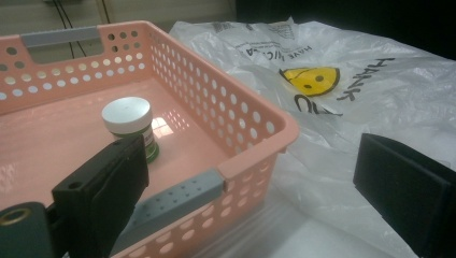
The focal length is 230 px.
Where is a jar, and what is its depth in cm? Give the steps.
Location: (127, 113)
Edges: (113, 134), (151, 127)
Span in pixels = √((151 − 113)² + (134 − 127)²) = 39 px
Actual span ≈ 3.1 cm
Depth = focal length × actual span ÷ span in pixels = 230 × 3.1 ÷ 39 = 18.3 cm
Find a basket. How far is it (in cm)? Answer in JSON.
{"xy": [224, 131], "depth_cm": 22.6}
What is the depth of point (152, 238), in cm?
12.2
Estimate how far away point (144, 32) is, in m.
0.325
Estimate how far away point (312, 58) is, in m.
0.435
